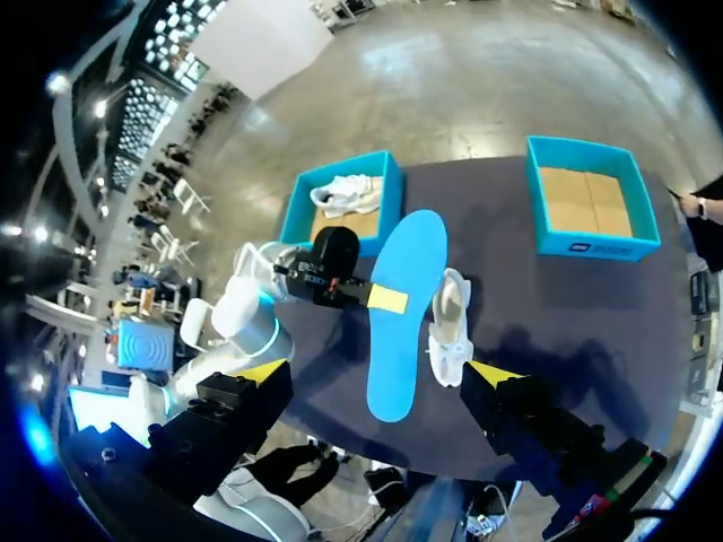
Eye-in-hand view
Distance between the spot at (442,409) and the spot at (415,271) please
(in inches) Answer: Looks like 18.5 inches.
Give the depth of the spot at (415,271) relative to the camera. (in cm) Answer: It's roughly 26.7 centimetres from the lens.
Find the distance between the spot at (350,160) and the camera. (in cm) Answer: 70.4 centimetres.
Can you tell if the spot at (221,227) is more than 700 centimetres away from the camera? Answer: no
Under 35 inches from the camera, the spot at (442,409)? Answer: yes
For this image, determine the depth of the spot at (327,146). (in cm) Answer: Somewhere near 225.3 centimetres.
